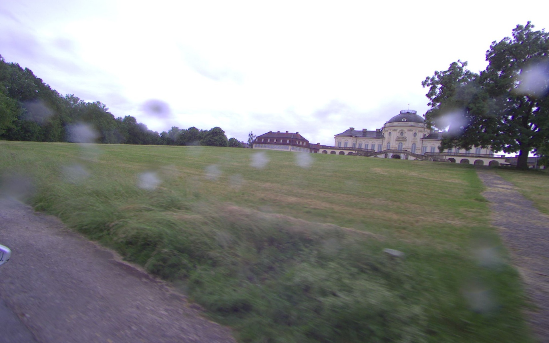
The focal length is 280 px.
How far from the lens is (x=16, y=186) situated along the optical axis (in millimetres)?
9860

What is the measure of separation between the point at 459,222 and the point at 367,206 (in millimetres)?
2430

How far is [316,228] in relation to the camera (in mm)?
4973

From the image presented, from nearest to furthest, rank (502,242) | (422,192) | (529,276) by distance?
(529,276) → (502,242) → (422,192)

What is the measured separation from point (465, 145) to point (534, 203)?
29579 mm

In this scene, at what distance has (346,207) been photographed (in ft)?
27.8

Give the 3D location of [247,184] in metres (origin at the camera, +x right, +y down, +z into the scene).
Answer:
(-1.19, 0.21, 11.96)

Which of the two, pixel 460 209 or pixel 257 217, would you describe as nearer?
pixel 257 217

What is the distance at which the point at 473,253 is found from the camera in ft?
16.3

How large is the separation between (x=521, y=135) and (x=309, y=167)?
23.8 meters

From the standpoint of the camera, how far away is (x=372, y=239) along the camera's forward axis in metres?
4.92

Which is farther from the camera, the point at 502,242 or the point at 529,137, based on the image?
the point at 529,137

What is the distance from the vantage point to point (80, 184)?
744cm

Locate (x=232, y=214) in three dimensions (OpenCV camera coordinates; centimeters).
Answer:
(-85, 67, 557)

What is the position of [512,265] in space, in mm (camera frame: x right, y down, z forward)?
(3610, 1273, 4305)

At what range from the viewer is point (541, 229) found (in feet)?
24.2

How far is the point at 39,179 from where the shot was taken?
28.7 ft

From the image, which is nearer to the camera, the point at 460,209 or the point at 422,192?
the point at 460,209

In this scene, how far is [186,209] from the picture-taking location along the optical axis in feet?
19.5

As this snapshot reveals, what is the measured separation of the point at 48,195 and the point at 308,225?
24.8 ft

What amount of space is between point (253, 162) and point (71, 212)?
1660 cm

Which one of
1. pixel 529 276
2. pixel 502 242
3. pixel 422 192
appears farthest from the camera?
pixel 422 192

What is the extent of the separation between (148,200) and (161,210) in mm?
695
